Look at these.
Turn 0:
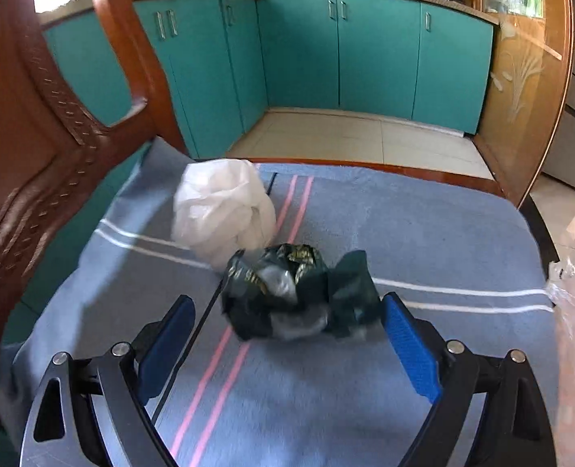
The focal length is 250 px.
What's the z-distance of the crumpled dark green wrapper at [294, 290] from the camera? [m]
0.110
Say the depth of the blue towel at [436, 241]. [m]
0.159
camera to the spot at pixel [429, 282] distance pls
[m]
0.141
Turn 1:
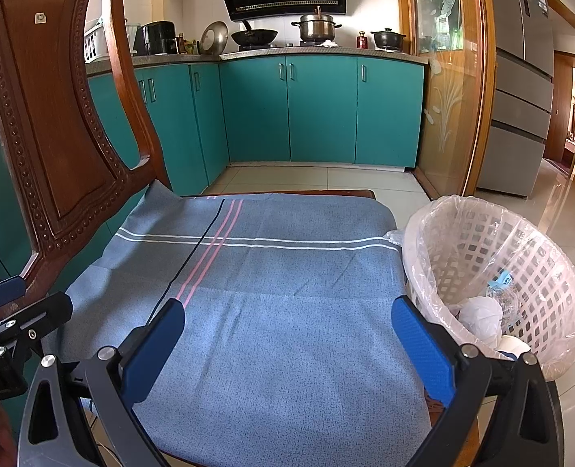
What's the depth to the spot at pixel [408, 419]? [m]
0.132
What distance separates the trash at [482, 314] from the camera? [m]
0.217
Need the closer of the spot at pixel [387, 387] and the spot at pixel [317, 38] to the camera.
spot at pixel [387, 387]
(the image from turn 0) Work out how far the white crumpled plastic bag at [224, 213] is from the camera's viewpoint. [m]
0.136
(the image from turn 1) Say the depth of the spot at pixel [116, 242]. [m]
0.346
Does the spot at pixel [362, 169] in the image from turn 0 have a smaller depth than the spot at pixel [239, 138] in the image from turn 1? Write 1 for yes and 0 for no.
1
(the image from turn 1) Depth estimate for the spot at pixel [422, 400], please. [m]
0.141
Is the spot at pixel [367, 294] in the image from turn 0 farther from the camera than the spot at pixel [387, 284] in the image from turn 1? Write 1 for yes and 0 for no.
0
